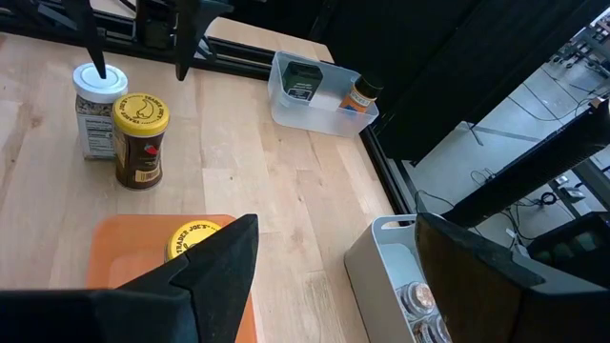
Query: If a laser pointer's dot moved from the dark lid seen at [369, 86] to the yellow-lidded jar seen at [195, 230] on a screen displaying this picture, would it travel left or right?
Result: left
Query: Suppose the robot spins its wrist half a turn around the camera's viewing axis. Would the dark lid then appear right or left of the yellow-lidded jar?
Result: left
